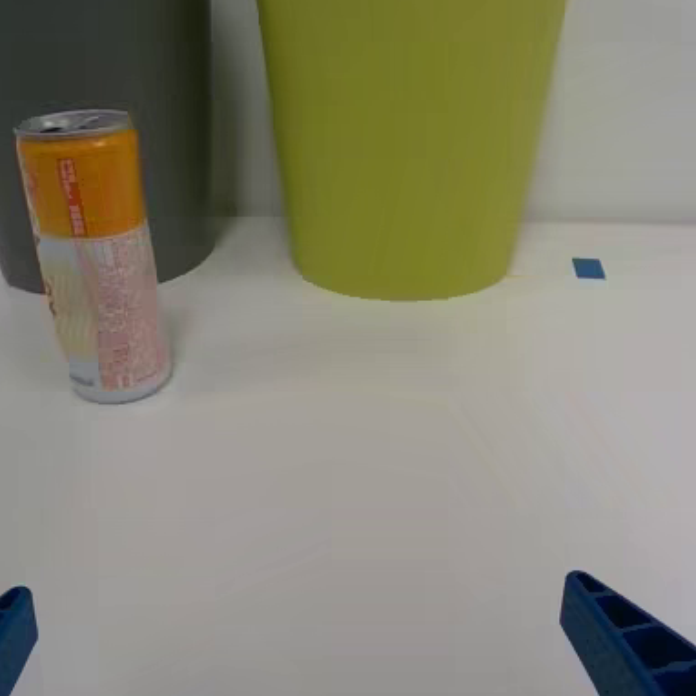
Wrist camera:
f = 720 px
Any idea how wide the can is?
around 5.2 cm
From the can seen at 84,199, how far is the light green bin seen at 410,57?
around 19.4 cm
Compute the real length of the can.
around 13.8 cm
